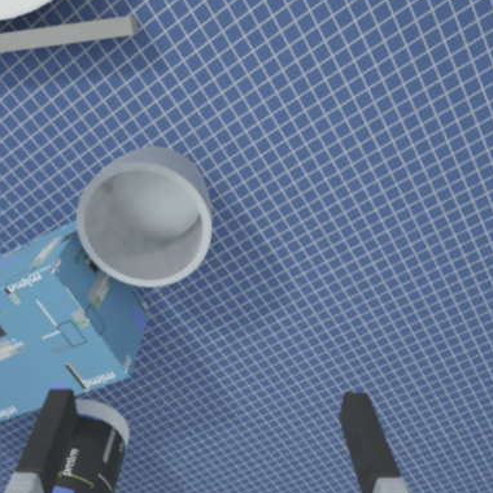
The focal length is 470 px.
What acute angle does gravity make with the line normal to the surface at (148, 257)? approximately 84 degrees
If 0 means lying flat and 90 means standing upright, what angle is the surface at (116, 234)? approximately 83 degrees
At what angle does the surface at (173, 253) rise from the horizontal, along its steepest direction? approximately 84 degrees
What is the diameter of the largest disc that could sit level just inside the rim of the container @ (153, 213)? approximately 63 mm
